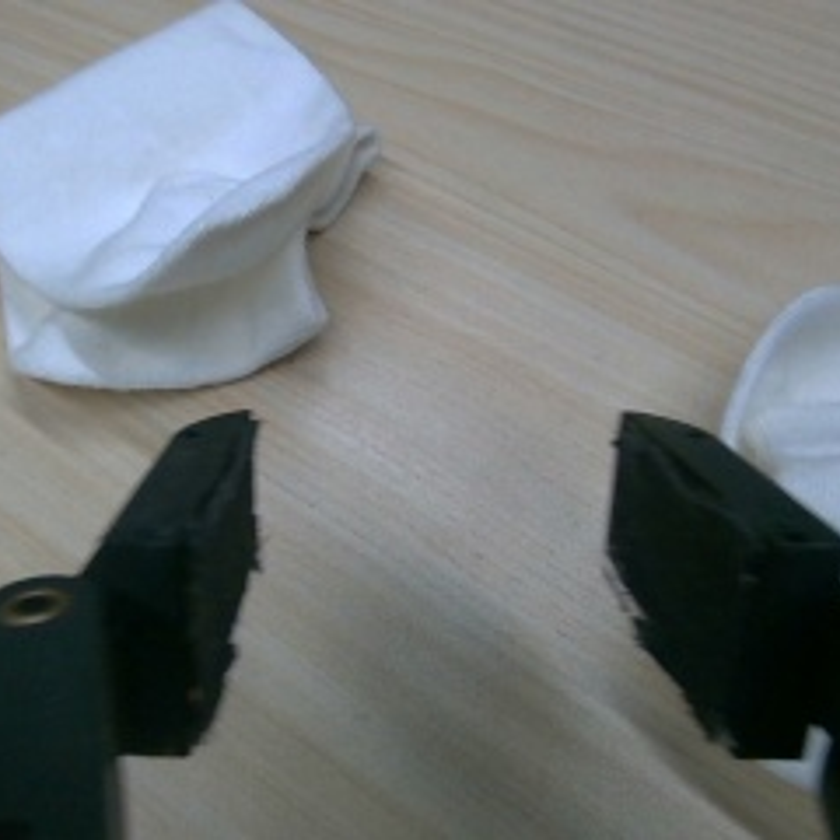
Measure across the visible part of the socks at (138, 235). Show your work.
Real size ~ 8.2 cm
Edge pixels: (1, 306), (356, 123)
Apparent size = sqrt((356 - 1)**2 + (306 - 123)**2) = 399 px
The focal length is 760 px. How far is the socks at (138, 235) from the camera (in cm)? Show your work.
Distance from the camera = focal length * real size / apparent size = 760 * 8.2 / 399 = 15.6 cm
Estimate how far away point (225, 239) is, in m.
0.139
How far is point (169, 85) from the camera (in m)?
0.170
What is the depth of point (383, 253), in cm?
17.1
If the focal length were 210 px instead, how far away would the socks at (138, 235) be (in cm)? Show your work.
Distance from the camera = focal length * real size / apparent size = 210 * 8.2 / 399 = 4.3 cm
